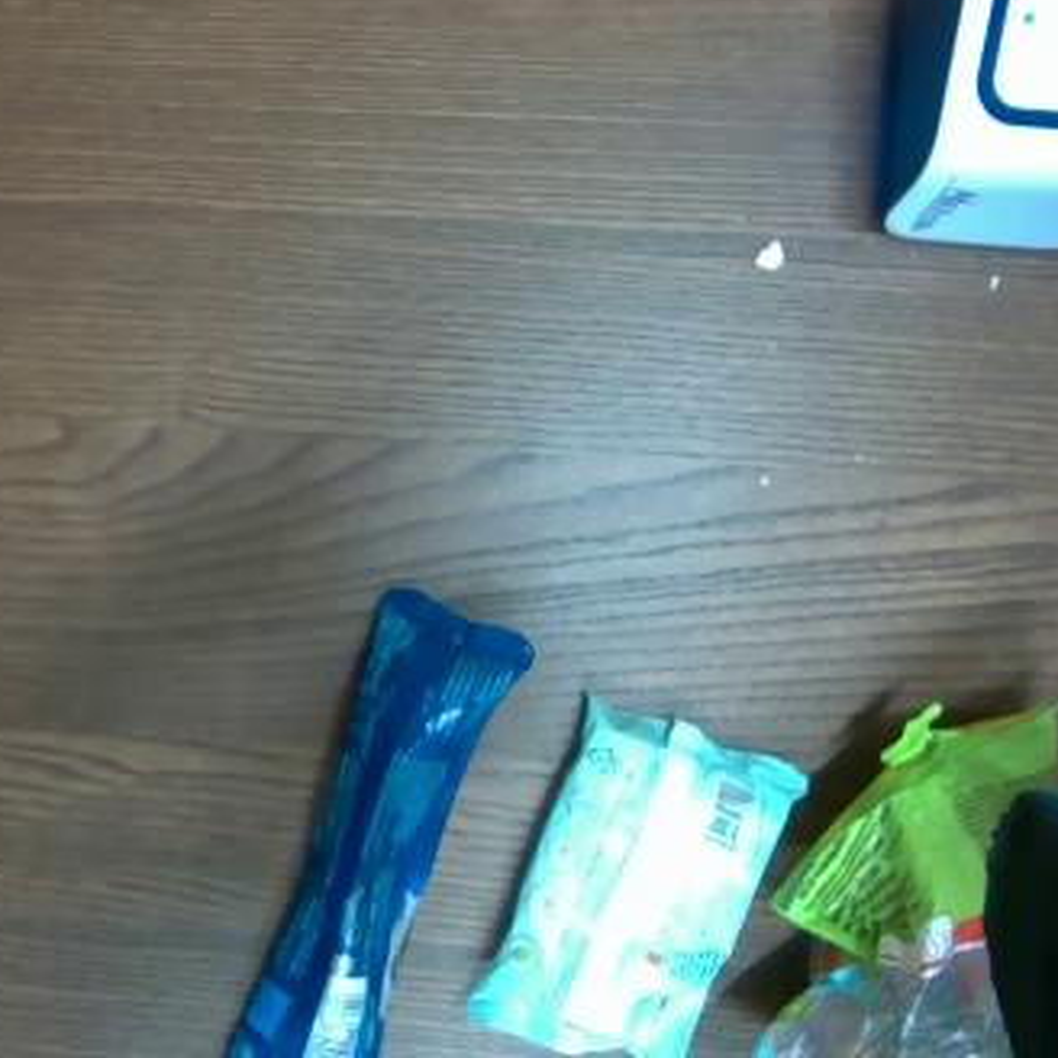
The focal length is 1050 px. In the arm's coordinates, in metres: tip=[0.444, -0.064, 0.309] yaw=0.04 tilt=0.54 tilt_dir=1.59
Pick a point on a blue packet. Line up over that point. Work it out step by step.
Blue packet: at (449, 666)
Going straight down, the gripper lands at: (407, 640)
Gap right in the image: about 0.016 m
Gap up in the image: about -0.008 m
Image right, in the arm's axes = (cos(yaw), sin(yaw)) = (cos(0.04), sin(0.04)) = (0.999, 0.040)
Image up, in the arm's axes = (-sin(yaw), cos(yaw)) = (-0.040, 0.999)
Move = gap right * image right + gap up * image up = 0.016 * (0.999, 0.040) + (-0.008) * (-0.040, 0.999) = (0.016, -0.007) m
Target = tip + move = (0.444, -0.064) + (0.016, -0.007) = (0.460, -0.071) m
Length of the move = sqrt(0.016^2 + (-0.007)^2) = 0.017 m
Already lined up (within 0.02 m)? 0.017 < 0.02, so yes
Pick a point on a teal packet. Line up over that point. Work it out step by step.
Teal packet: at (669, 814)
Going straight down, the gripper lands at: (407, 640)
Gap right in the image: about 0.095 m
Gap up in the image: about -0.060 m
Image right, in the arm's axes = (cos(yaw), sin(yaw)) = (cos(0.04), sin(0.04)) = (0.999, 0.040)
Image up, in the arm's axes = (-sin(yaw), cos(yaw)) = (-0.040, 0.999)
Move = gap right * image right + gap up * image up = 0.095 * (0.999, 0.040) + (-0.060) * (-0.040, 0.999) = (0.097, -0.056) m
Target = tip + move = (0.444, -0.064) + (0.097, -0.056) = (0.541, -0.120) m
Length of the move = sqrt(0.097^2 + (-0.056)^2) = 0.112 m
Already lined up (within 0.02 m)? 0.112 >= 0.02, so no
